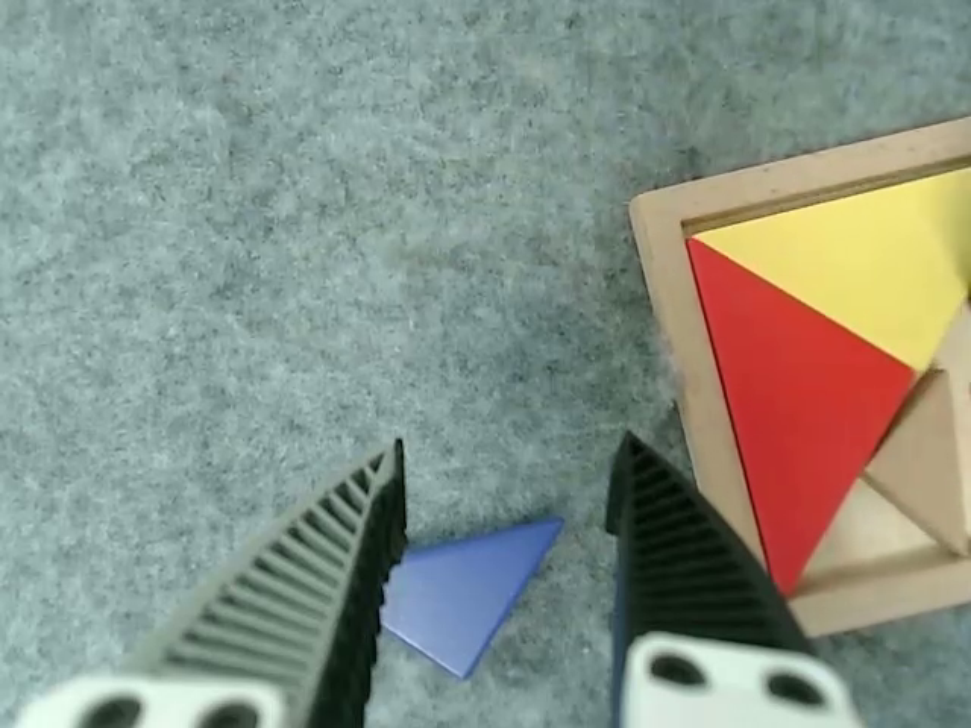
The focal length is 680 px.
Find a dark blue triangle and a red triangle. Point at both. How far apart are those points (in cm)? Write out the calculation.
Dark blue triangle: at (465, 590), depth ≈ 17.9 cm
Red triangle: at (804, 411), depth ≈ 17.9 cm
Gap across the image ≈ 10.0 cm
Depth gap = 17.9 - 17.9 = 0.0 cm
Straight-line distance = √(gap across the image² + depth gap²) = √(10.0² + 0.0²) = 10.0 cm
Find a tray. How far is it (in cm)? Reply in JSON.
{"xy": [657, 260], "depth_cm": 18.8}
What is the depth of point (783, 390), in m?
0.18
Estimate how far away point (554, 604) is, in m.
0.19
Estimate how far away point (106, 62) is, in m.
0.20
